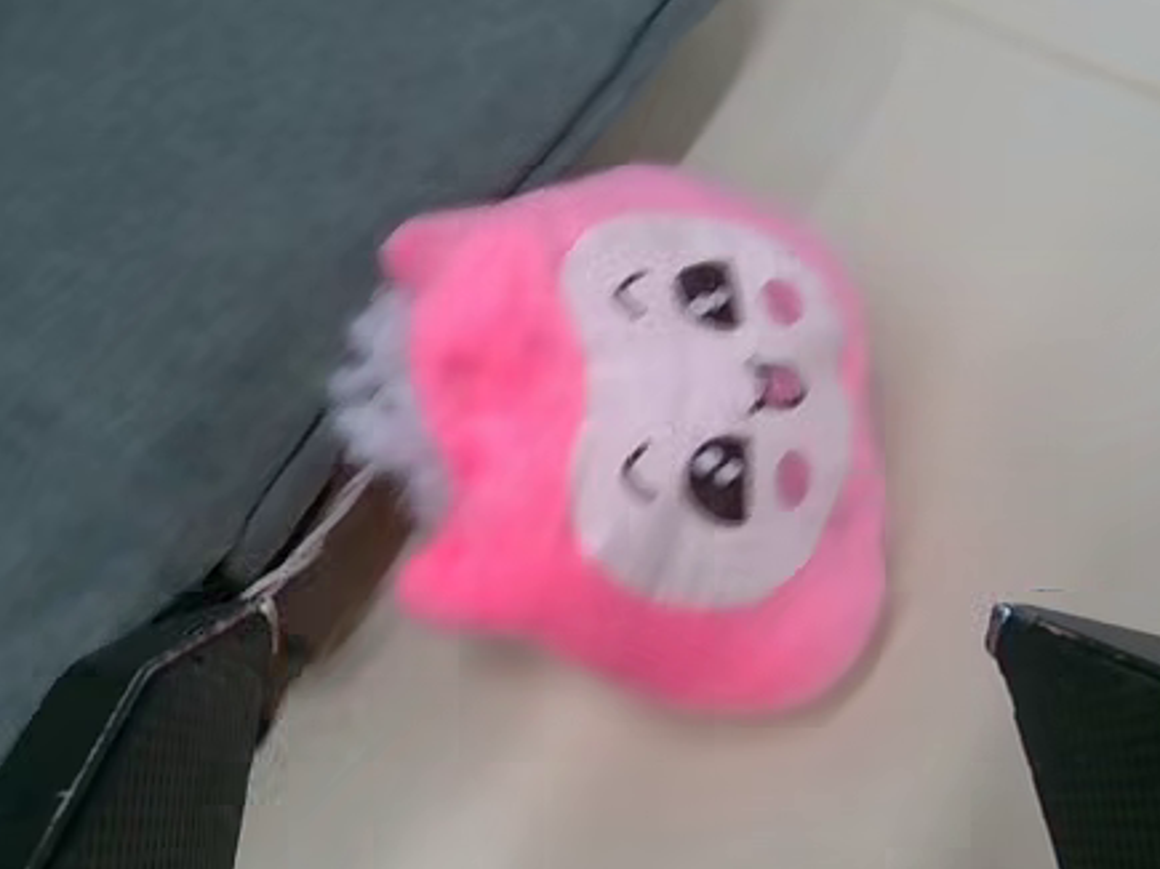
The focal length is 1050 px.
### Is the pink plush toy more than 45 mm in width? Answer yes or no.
yes

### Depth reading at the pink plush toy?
approximately 152 mm

